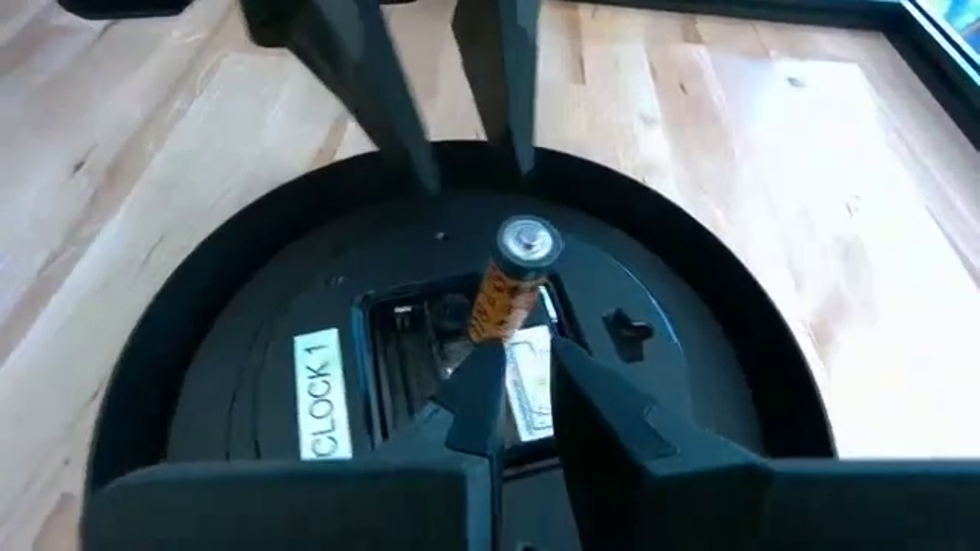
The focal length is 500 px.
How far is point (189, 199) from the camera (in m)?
0.229
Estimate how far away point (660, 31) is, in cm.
34.8
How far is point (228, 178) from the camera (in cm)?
23.8
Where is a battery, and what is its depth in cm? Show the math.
Position in the image: (529, 244)
Endpoints: (486, 269), (536, 295)
Apparent size = √((536 − 486)² + (295 − 269)²) = 56 px
Actual size ≈ 1.3 cm
Depth = focal length × actual size / apparent size = 500 × 1.3 / 56 = 11.6 cm
